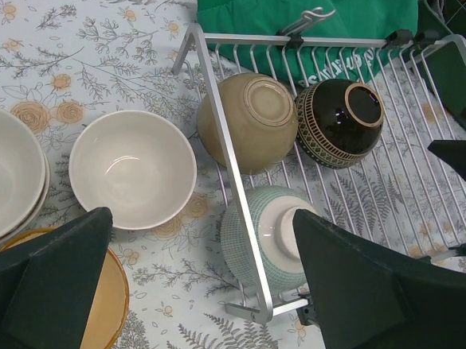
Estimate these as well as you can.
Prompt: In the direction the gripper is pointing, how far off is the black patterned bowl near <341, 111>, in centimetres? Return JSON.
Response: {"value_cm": 19}

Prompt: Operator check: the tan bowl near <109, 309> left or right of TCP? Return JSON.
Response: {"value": "left"}

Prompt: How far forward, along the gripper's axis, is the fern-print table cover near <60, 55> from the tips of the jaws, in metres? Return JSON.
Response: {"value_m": 0.26}

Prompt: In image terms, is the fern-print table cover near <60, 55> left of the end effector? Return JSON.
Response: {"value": true}

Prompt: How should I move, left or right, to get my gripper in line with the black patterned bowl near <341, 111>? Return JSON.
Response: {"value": "right"}

